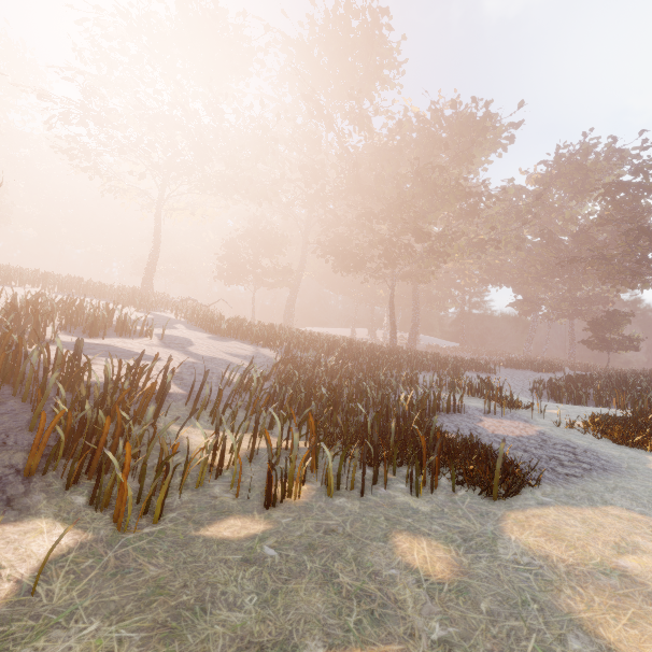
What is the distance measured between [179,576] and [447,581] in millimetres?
2935

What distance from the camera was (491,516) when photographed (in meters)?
5.41

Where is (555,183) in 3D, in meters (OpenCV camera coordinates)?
(35.04, -21.77, 51.89)

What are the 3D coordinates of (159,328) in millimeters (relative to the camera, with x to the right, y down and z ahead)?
(-8913, 132, 18558)

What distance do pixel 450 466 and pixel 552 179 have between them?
61982 millimetres

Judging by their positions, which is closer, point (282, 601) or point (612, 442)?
point (282, 601)

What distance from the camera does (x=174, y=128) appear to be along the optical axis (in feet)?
82.6

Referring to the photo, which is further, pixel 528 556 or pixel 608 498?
pixel 608 498

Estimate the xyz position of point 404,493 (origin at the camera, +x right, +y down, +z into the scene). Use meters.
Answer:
(1.38, 2.95, 6.10)

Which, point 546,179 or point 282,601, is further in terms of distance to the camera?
point 546,179

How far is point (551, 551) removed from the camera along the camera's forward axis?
4.57 metres

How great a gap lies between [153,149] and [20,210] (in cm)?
5515

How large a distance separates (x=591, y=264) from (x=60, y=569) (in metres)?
51.8

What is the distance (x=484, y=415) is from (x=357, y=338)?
63017 mm

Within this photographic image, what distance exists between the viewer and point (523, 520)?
17.6ft

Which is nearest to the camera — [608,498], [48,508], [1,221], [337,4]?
[48,508]

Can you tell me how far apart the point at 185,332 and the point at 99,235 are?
2268 inches

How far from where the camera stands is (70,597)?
322cm

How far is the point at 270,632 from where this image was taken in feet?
10.3

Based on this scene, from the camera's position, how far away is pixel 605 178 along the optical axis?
52.1 meters

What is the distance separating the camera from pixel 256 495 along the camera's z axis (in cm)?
557

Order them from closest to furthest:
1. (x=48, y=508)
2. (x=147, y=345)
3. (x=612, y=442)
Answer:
(x=48, y=508) < (x=612, y=442) < (x=147, y=345)

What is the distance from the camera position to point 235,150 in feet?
88.7
